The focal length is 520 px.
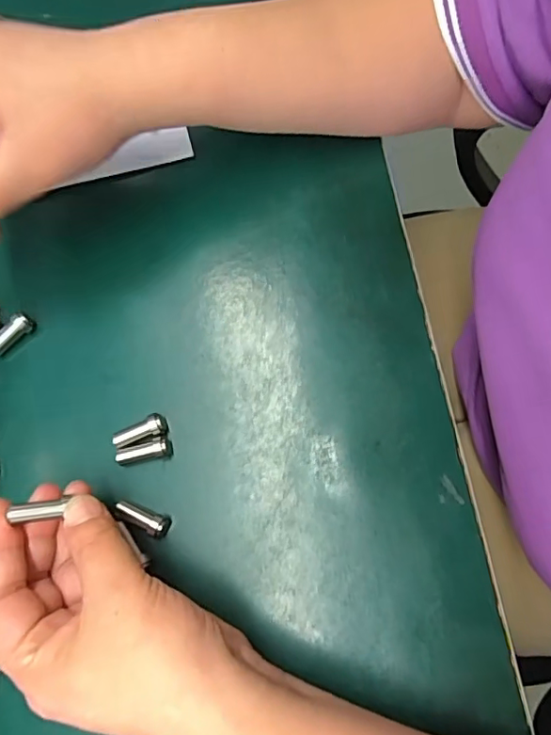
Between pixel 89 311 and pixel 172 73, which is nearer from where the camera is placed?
pixel 172 73

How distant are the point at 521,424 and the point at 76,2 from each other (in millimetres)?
404

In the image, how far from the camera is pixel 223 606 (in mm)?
254

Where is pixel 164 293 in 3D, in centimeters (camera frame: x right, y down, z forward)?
(-6.1, -4.1, 30.5)

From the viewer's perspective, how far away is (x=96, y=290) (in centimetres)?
30.9

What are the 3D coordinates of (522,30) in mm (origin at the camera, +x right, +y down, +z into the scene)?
(121, -163, 249)

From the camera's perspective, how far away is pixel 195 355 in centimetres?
29.2

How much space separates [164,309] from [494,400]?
0.188 m

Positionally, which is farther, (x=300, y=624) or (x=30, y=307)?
(x=30, y=307)

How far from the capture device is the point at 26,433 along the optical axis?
0.292 m

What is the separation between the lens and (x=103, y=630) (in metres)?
0.201

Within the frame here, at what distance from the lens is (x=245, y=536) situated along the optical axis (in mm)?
262

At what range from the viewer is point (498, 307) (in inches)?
10.05

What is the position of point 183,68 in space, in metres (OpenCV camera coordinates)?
(-0.040, -0.135, 0.245)

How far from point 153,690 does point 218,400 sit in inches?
5.33

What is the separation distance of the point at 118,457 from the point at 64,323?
8.5cm

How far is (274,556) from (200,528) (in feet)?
0.131

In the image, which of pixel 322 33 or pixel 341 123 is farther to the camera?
pixel 341 123

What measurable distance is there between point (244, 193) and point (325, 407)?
13.5 centimetres

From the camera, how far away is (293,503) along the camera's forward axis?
265 millimetres

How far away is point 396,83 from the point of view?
11.24 inches
